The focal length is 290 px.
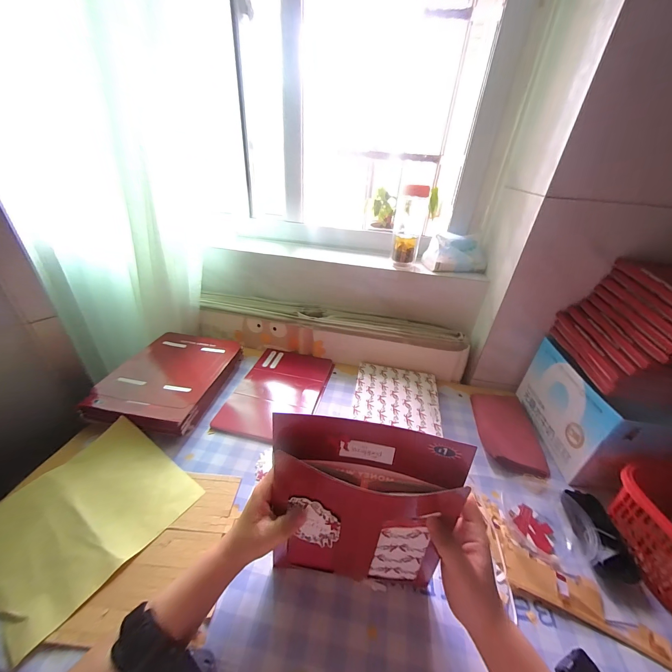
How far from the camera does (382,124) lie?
0.91m

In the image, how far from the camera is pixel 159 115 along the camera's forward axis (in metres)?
0.55

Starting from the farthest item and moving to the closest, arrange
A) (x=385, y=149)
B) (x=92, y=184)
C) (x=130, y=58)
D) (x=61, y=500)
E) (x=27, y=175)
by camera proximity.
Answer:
(x=385, y=149), (x=92, y=184), (x=27, y=175), (x=130, y=58), (x=61, y=500)

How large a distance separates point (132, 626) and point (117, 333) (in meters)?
0.77

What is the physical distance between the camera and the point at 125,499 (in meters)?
0.42

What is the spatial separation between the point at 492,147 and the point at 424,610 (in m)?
0.85

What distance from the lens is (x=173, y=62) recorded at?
1.742 ft

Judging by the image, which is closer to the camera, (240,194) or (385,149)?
(240,194)

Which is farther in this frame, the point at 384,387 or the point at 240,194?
the point at 240,194

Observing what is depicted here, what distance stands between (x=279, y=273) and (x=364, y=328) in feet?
1.11

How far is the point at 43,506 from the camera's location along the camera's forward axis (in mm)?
399

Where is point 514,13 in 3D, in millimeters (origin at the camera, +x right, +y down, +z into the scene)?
(331, -598, 533)

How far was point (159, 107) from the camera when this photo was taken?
1.783 ft

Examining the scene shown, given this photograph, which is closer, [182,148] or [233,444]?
[233,444]

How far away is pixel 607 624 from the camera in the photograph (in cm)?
34.0

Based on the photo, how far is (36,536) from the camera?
1.224ft

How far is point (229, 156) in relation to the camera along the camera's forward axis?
731mm

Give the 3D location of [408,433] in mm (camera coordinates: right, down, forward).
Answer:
(71, 95, 282)

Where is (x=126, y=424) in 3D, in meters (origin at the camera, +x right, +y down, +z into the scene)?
(-0.372, 0.157, 0.509)

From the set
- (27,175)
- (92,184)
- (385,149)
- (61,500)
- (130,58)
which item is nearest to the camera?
(61,500)

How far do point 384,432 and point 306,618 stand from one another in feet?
0.80

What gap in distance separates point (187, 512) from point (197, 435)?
0.462 ft

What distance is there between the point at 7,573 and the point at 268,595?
314 millimetres
